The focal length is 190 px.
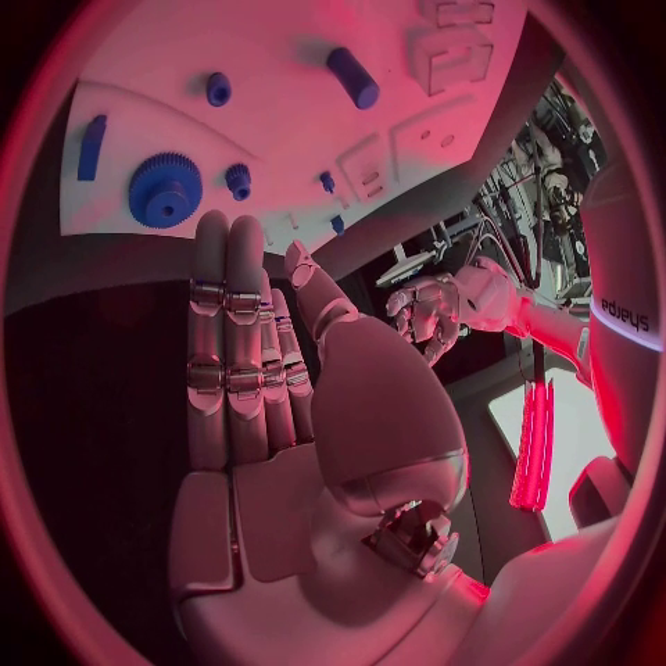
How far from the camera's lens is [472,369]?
2.29 meters

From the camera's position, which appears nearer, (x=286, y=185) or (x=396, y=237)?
(x=286, y=185)

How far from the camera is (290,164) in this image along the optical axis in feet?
0.50

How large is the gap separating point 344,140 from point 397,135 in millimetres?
64

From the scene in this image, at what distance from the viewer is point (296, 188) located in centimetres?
18.9

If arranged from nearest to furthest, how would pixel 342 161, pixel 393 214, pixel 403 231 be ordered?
pixel 342 161, pixel 393 214, pixel 403 231

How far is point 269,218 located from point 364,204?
0.16m

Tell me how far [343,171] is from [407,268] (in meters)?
1.49

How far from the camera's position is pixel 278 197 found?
18.9 centimetres

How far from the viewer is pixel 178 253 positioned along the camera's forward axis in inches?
7.35

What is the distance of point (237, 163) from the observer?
12.2cm

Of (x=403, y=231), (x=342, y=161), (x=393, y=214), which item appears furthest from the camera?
(x=403, y=231)

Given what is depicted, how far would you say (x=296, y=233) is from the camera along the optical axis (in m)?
0.28

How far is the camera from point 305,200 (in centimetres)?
21.8

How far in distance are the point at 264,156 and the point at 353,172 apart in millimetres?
109

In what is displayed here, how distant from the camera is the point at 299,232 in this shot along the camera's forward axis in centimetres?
28.5

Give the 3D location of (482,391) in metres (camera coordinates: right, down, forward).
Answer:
(1.986, 0.608, 1.888)

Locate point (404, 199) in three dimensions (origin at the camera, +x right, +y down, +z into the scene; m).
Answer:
(0.152, -0.213, 0.318)

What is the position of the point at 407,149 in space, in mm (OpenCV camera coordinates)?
(98, -182, 177)

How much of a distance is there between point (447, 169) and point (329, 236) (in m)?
0.25

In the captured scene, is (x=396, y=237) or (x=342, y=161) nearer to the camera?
(x=342, y=161)

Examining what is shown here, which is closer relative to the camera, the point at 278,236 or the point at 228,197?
the point at 228,197

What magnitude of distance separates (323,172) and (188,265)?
8.36 inches
